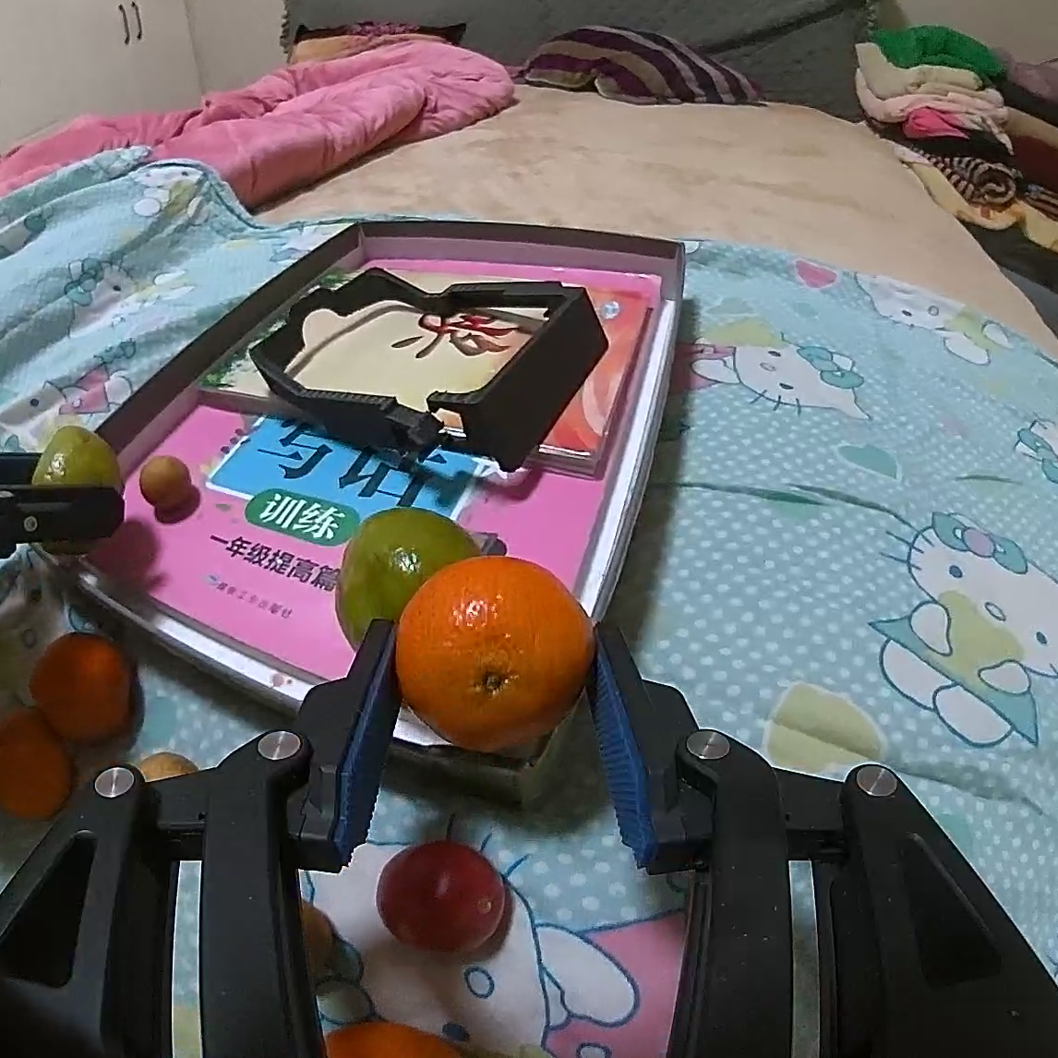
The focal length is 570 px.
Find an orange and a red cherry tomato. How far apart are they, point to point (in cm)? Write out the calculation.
Orange: at (492, 639), depth: about 9.9 cm
Red cherry tomato: at (441, 897), depth: about 9.6 cm
Gap in the image plane: about 5.9 cm
Depth gap = 9.9 - 9.6 = 0.3 cm
Distance = sqrt(gap in the image plane^2 + depth gap^2) = sqrt(5.9^2 + 0.3^2) = 5.9 cm
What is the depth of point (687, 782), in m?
0.072
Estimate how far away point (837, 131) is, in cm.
90.6
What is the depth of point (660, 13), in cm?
125.9
